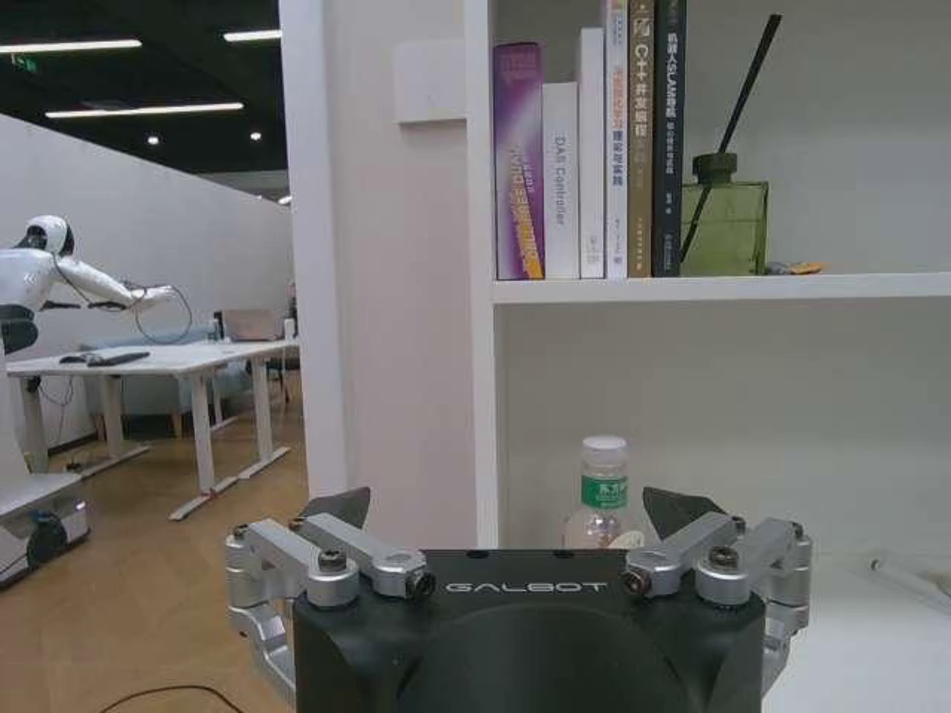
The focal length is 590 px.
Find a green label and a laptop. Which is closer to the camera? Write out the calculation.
Green label: pixel (599, 493), depth ≈ 50.4 cm
Laptop: pixel (245, 326), depth ≈ 436.7 cm
Comparison: 50.4 < 436.7
Closer: green label
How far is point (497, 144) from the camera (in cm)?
51.0
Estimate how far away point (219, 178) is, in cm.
609.8
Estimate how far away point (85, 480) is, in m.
3.318
